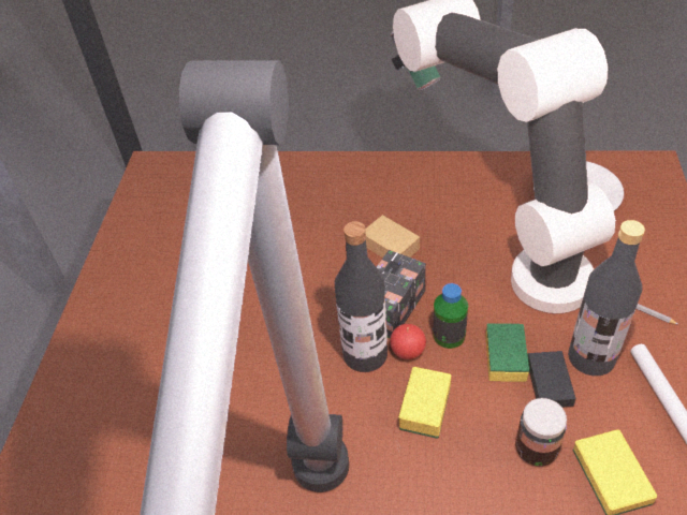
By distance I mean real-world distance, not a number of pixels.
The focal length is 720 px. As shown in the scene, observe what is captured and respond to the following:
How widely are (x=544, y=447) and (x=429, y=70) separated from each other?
0.81 m

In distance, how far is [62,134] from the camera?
2.74 metres

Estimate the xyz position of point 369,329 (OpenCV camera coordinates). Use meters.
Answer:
(0.041, 0.112, 1.113)

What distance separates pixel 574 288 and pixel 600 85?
36.0 cm

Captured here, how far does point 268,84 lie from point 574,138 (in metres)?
0.68

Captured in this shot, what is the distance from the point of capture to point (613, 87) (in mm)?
2697

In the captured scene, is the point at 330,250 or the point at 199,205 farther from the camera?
the point at 330,250

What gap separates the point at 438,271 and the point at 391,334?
17.7 cm

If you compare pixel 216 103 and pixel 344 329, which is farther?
pixel 344 329

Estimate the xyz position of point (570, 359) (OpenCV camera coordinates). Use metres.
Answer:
(0.372, 0.168, 1.180)

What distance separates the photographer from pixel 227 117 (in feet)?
1.77

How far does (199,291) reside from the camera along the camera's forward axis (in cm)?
50.4

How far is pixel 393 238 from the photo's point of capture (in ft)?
4.44

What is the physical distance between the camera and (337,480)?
1048mm

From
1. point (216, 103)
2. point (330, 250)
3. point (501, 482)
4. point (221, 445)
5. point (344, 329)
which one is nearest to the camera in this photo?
point (221, 445)

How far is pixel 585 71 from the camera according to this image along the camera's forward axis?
3.379ft

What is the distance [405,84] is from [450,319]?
71.83 inches

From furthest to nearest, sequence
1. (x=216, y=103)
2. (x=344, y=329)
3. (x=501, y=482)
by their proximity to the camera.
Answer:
(x=344, y=329) → (x=501, y=482) → (x=216, y=103)

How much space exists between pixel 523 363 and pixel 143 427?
0.62m

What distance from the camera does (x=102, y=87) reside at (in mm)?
2248

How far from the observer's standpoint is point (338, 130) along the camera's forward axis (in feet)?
8.66

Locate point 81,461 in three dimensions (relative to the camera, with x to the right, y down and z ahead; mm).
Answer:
(-410, 319, 1123)
